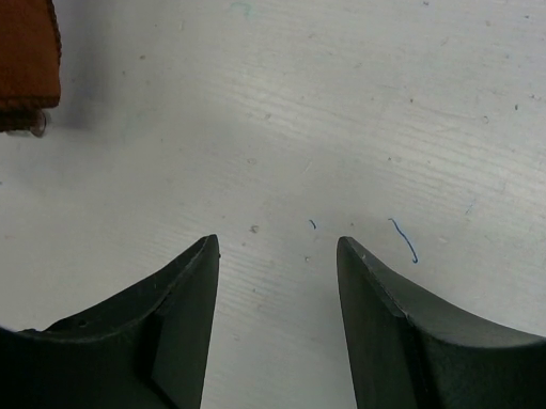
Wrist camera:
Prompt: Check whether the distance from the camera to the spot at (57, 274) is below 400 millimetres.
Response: yep

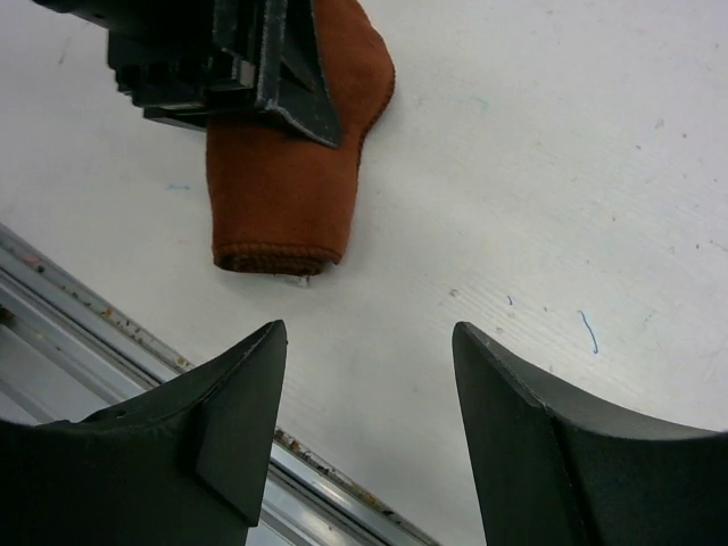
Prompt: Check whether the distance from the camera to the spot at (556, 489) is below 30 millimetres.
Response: nope

